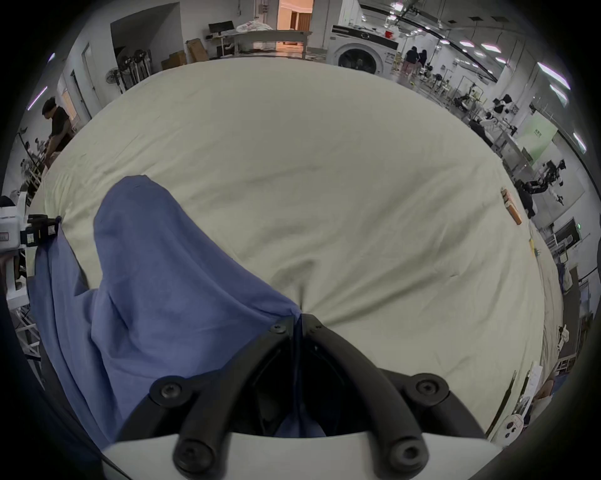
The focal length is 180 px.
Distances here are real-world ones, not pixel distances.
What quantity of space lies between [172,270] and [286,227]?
14.9cm

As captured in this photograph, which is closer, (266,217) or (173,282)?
(266,217)

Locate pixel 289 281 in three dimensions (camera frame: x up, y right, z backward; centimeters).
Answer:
(-3.1, -0.9, -13.2)

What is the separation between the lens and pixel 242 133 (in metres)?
0.182

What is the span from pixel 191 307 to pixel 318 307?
0.146m

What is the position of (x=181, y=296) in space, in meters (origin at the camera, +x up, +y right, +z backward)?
(-0.064, -0.137, -0.169)

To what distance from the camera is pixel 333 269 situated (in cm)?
13.0

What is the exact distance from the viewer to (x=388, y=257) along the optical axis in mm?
138

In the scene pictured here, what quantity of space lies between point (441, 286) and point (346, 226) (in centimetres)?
11.1

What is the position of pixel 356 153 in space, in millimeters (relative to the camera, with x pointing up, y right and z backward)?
(101, 64, -183)

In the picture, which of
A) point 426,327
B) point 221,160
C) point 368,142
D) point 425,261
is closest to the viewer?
point 426,327

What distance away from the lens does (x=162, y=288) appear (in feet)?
0.552

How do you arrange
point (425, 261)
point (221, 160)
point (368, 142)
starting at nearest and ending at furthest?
point (425, 261), point (221, 160), point (368, 142)

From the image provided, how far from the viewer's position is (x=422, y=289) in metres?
0.128

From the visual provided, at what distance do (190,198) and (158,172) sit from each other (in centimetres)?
7.3

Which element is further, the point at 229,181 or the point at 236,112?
the point at 236,112

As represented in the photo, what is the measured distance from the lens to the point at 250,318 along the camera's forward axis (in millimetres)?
164

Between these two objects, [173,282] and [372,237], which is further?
[173,282]

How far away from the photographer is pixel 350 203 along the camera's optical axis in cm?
15.6

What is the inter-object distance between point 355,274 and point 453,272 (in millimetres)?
117

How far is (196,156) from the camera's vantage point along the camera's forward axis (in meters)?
0.165

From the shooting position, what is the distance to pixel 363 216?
15.2cm

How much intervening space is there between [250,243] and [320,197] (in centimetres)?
7.3
